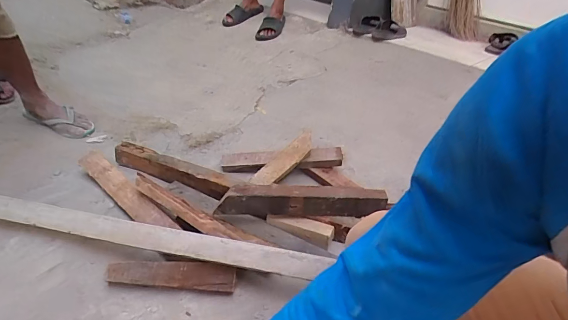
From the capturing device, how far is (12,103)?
1287 millimetres

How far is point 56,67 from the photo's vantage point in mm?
1586

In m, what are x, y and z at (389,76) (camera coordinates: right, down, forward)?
(0.409, -0.323, 1.364)

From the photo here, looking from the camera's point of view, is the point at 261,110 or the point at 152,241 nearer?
the point at 152,241

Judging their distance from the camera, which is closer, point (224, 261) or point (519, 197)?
point (519, 197)

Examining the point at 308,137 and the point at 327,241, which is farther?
the point at 308,137

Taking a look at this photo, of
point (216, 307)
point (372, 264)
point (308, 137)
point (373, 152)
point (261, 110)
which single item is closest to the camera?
point (372, 264)

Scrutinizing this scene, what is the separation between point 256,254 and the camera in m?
0.685

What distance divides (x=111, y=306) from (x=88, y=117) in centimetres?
83.3

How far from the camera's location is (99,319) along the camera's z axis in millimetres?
637

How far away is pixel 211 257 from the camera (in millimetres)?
695

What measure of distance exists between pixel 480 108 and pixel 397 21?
1.755 m

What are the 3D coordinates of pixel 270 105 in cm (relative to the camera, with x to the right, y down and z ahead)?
(-5.0, -20.3, 131.7)

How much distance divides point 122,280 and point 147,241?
8.3cm

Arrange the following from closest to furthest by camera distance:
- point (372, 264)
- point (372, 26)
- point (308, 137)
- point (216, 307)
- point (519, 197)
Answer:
point (519, 197)
point (372, 264)
point (216, 307)
point (308, 137)
point (372, 26)

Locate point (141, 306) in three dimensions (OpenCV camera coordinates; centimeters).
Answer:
(-27.1, 27.8, 67.1)

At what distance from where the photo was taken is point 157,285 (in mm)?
695

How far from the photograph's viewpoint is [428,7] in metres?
1.949

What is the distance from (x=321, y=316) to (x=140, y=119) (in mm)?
1104

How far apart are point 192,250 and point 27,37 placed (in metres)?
1.715

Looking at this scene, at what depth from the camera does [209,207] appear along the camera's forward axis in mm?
892

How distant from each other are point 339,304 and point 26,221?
0.718 m

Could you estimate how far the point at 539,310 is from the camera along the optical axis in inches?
15.66
